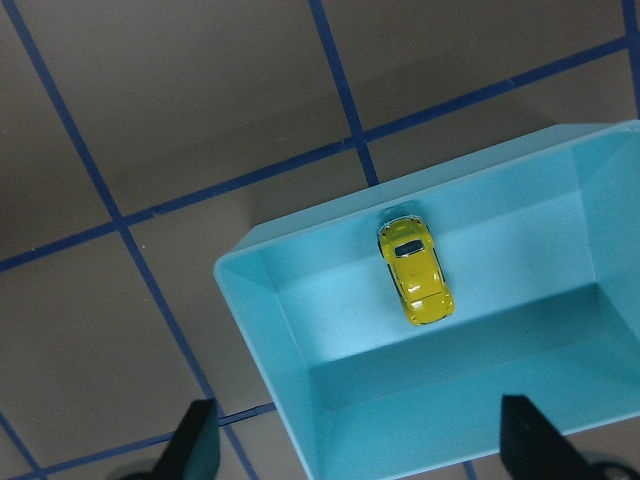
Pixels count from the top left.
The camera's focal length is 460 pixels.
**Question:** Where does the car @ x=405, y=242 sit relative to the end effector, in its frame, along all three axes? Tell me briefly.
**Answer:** 2.4 in right, 1.3 in up and 9.9 in forward, gripper frame.

